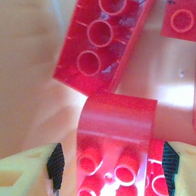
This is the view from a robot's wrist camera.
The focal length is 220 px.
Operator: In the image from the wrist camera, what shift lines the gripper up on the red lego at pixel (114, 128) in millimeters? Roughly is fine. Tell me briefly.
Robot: Shift 1 mm right and 11 mm up.
